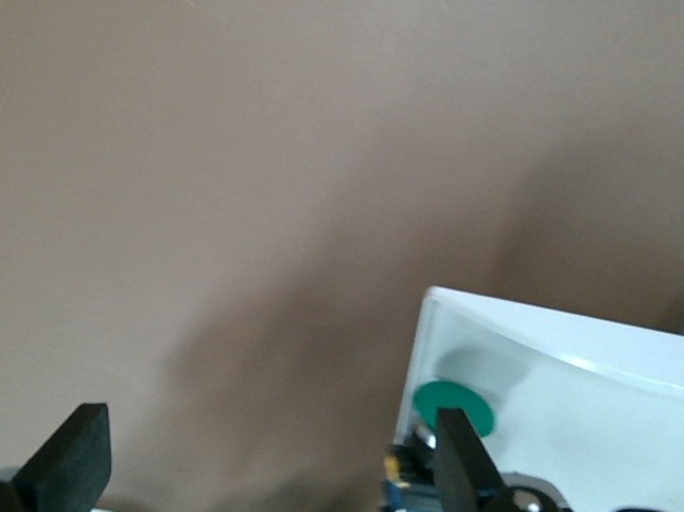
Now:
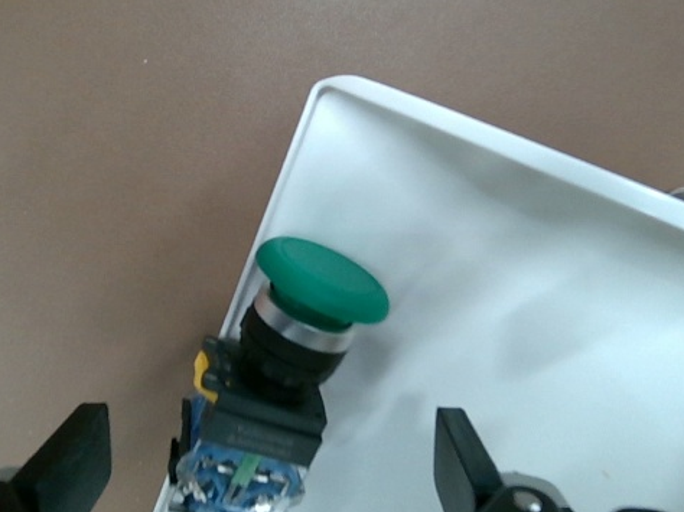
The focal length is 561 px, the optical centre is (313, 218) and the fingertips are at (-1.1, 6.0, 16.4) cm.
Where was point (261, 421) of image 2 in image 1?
[434, 496]
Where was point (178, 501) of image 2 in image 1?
out of view
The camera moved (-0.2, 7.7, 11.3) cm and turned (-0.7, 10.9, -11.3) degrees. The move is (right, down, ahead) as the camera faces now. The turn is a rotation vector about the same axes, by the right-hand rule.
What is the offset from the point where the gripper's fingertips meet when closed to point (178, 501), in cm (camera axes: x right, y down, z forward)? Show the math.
Same point in image 1: out of view, so can't triangulate
Depth by eye ≈ 17.4 cm
Right of the camera ≈ -4.3 cm
Down from the camera ≈ 8.9 cm
From the fingertips = (right, down, depth) - fingertips = (-4.3, 8.9, 17.4) - (-1.1, 6.0, 16.4) = (-3.2, 2.9, 1.0) cm
Between the fingers? no
